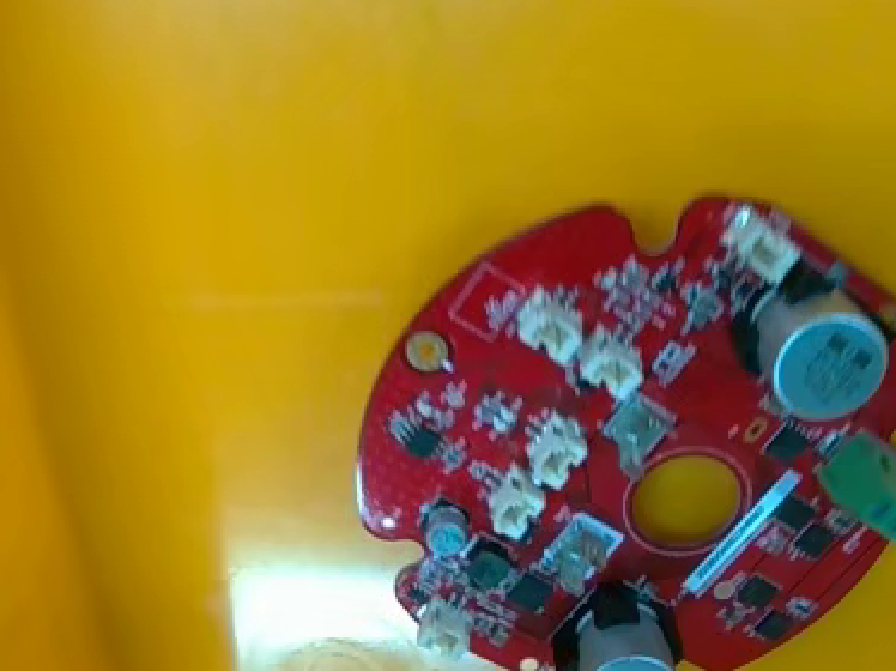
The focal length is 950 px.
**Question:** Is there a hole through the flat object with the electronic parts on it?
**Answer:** Yes, there is a round hole through it.

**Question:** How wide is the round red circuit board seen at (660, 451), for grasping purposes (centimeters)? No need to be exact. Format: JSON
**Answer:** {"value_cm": 10}

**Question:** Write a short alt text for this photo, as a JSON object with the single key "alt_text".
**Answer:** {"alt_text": "A rounded red circuit board with white connectors and cylindrical components on a shiny yellow surface."}

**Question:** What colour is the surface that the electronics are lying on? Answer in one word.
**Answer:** Yellow

